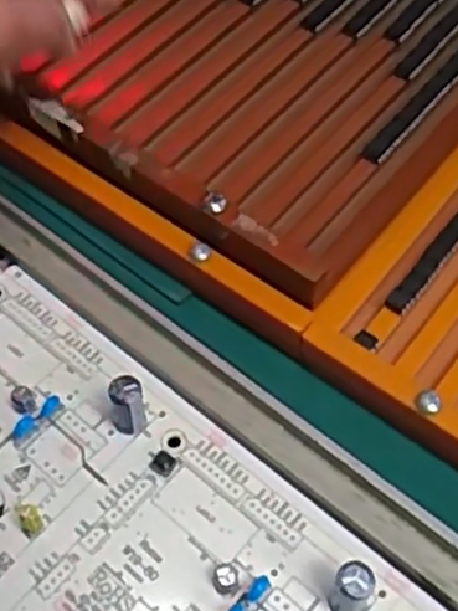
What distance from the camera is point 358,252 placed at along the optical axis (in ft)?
0.92

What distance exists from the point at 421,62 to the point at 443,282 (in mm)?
87

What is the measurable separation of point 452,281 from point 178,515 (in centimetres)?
11.3

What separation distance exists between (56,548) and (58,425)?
0.04 meters

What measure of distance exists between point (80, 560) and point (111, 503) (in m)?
0.02

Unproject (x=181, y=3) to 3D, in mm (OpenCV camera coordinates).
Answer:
(-18, -118, 336)

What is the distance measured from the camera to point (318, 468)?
0.27 meters

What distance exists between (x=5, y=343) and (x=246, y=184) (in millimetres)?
97

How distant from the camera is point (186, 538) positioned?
0.849 feet

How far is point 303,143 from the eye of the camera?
29.7 cm

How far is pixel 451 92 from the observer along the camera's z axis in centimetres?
30.9

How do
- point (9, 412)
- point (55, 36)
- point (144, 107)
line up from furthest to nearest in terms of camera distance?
point (144, 107), point (9, 412), point (55, 36)

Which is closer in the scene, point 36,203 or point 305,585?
point 305,585

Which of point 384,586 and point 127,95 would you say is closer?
point 384,586

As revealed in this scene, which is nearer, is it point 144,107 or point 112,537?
point 112,537

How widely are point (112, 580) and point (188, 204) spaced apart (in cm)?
11.2

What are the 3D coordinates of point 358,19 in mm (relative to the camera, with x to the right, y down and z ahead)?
(49, -108, 328)

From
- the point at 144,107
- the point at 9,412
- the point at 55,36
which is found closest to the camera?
the point at 55,36

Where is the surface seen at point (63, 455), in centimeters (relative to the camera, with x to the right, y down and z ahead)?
(-5.1, 4.6, 27.2)

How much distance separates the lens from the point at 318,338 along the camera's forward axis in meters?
0.26

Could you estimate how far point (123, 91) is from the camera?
12.22 inches

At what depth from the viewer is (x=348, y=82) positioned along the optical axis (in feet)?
1.03

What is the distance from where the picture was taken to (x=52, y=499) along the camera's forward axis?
264mm
